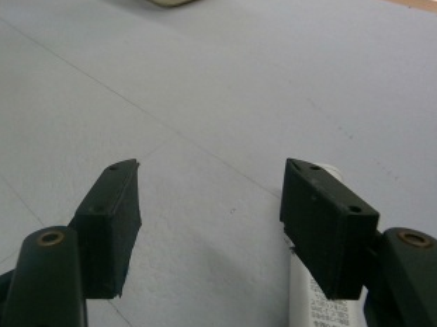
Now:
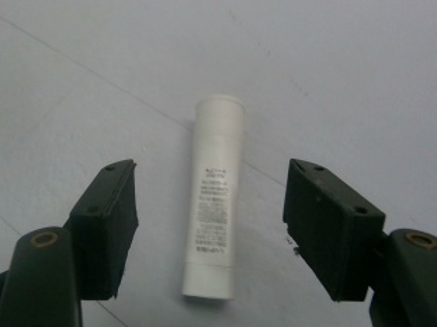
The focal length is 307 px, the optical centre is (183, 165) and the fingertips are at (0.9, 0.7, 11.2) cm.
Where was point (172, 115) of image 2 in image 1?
[259, 182]
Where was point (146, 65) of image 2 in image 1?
[232, 134]
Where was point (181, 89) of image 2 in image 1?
[268, 159]
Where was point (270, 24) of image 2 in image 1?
[349, 112]
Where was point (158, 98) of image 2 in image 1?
[244, 165]
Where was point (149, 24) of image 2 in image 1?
[233, 100]
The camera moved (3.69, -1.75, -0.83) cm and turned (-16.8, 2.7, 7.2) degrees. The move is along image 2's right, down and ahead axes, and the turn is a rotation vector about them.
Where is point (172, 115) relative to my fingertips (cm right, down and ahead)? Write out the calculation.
Match in image 1: (259, 182)
Lens distortion: small
Without the rotation = (259, 182) rotated by (16.8, -2.7, -7.2) degrees = (242, 82)
Shift in x = 242 - 172 = 70 px
Pixels from centre = 242 - 183 = 59 px
Depth = (focal length * move right - pixels from centre * move ahead) / shift = (307 * 3.69 - 59 * (-0.83)) / 70 = (1132.83 - (-48.97)) / 70 = 1181.8 / 70 = 16.9 cm
Right of the camera = (x - centre x) * depth / focal length = (172 - 183) * 16.9 / 307 = -0.6 cm
Down from the camera = (y - centre y) * depth / focal length = (115 - 165) * 16.9 / 307 = -2.8 cm
From the fingertips = (right, down, depth) - fingertips = (-0.6, -2.8, 16.9) - (0.9, 0.7, 11.2) = (-1.5, -3.5, 5.7) cm
Between the fingers? no
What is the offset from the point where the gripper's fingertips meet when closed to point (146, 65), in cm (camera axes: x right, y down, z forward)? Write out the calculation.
Match in image 1: (232, 134)
Lens distortion: small
Without the rotation = (232, 134) rotated by (16.8, -2.7, -7.2) degrees = (210, 33)
Shift in x = 210 - 146 = 64 px
Pixels from centre = 210 - 183 = 27 px
Depth = (focal length * move right - pixels from centre * move ahead) / shift = (307 * 3.69 - 27 * (-0.83)) / 64 = (1132.83 - (-22.41)) / 64 = 1155.24 / 64 = 18.1 cm
Right of the camera = (x - centre x) * depth / focal length = (146 - 183) * 18.1 / 307 = -2.2 cm
Down from the camera = (y - centre y) * depth / focal length = (65 - 165) * 18.1 / 307 = -5.9 cm
From the fingertips = (right, down, depth) - fingertips = (-2.2, -5.9, 18.1) - (0.9, 0.7, 11.2) = (-3.1, -6.6, 6.9) cm
Between the fingers? no
